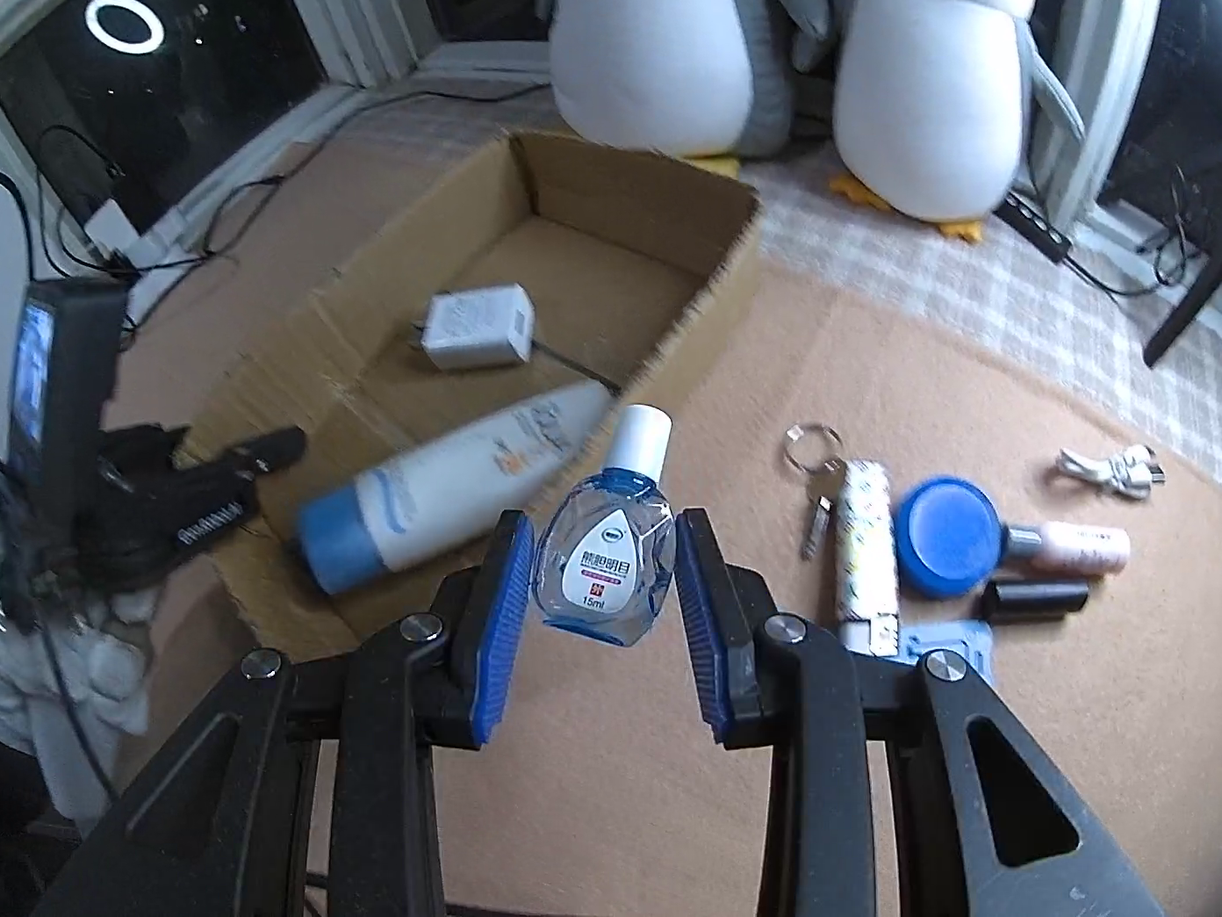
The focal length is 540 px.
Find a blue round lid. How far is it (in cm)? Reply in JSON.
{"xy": [946, 536], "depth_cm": 17.6}
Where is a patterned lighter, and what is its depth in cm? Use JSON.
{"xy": [863, 549], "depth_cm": 18.0}
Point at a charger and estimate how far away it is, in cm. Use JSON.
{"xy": [481, 327], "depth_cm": 25.3}
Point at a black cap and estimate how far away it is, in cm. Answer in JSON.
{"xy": [1038, 599], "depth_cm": 15.1}
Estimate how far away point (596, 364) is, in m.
0.256
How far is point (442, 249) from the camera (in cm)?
29.2
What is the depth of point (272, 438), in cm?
23.1
